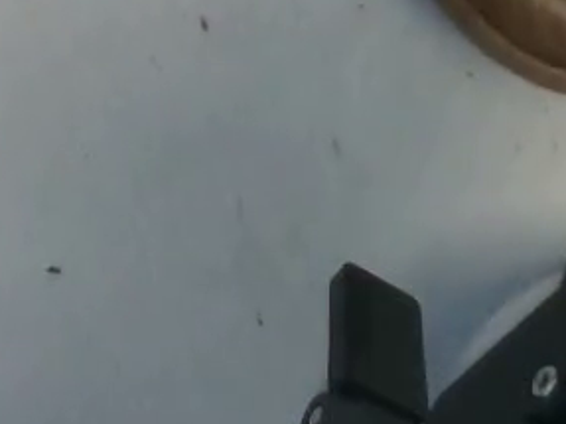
depth of the surface at (482, 135)
Give it in cm. No need to be exact.
35 cm, roughly.
depth of the surface at (93, 241)
Give it in cm. No need to be exact.
38 cm, roughly.
depth of the surface at (310, 318)
Give it in cm. No need to be exact.
39 cm, roughly.
depth of the surface at (144, 117)
Give it in cm. No need to be exact.
36 cm, roughly.
depth of the surface at (450, 259)
Give it in cm. No need to be exact.
37 cm, roughly.
